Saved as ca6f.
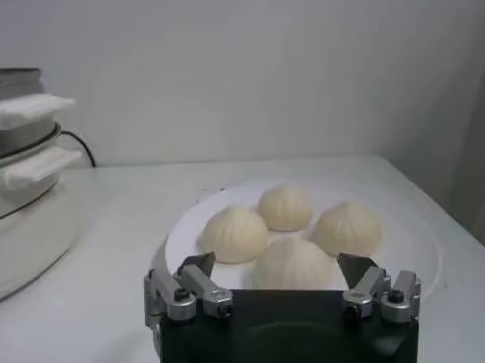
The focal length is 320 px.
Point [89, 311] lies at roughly 33.8 cm from the camera.
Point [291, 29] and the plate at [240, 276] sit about 46.3 cm from each other.
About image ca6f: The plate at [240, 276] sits 36.0 cm from the camera.
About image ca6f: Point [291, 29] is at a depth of 59.5 cm.
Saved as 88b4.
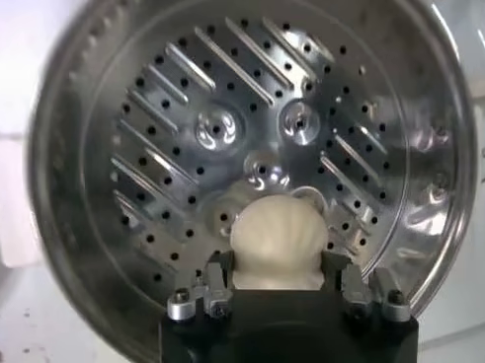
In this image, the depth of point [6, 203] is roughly 36.7 cm.
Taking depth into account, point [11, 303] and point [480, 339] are 64.3 cm apart.
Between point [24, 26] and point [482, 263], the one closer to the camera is point [24, 26].
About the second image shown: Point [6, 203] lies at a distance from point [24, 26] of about 19.1 cm.
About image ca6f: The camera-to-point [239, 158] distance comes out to 70.5 cm.
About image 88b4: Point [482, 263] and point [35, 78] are 66.7 cm apart.
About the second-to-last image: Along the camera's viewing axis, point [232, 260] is 37.2 cm out.
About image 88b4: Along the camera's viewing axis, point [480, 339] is 47.0 cm out.
